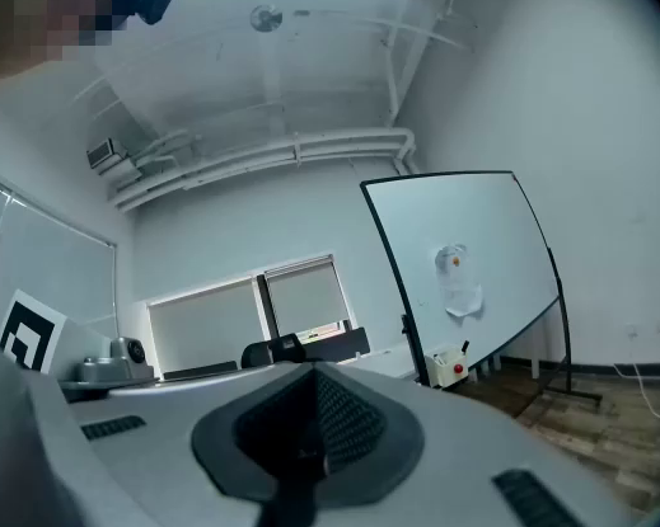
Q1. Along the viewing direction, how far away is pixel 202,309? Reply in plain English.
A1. Estimated at 166 centimeters.

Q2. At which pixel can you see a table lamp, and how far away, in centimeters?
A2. I don't see the table lamp anywhere in the frame.

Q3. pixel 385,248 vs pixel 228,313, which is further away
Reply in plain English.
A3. My answer is pixel 228,313.

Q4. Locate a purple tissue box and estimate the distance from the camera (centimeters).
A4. No purple tissue box in view, so I can't say.

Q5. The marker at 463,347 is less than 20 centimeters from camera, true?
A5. No

